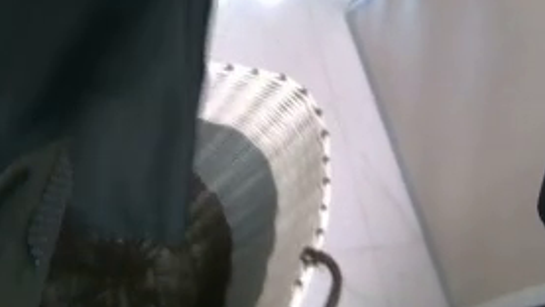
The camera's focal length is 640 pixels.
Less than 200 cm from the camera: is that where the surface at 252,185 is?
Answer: yep
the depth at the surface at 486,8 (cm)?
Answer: Roughly 133.0 cm from the viewpoint.
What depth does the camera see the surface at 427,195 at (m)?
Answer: The surface at 427,195 sits about 1.457 m away.
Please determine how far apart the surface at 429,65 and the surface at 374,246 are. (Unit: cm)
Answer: Somewhere around 43.1 cm.
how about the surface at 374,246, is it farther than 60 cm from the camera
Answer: yep
